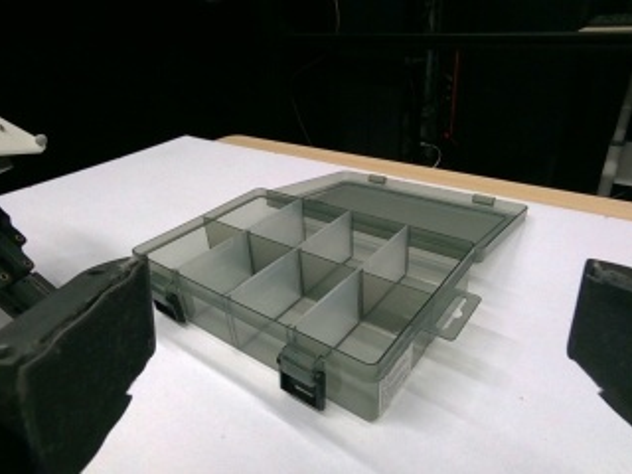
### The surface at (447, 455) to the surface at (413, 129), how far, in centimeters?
About 168 centimeters.

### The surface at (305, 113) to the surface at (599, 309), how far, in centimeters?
About 158 centimeters.

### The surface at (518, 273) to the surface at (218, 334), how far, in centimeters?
About 22 centimeters.

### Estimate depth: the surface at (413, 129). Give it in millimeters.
1752 millimeters, roughly.

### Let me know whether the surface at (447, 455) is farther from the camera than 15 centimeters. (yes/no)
Yes

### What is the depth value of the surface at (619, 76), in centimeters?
Roughly 137 centimeters.

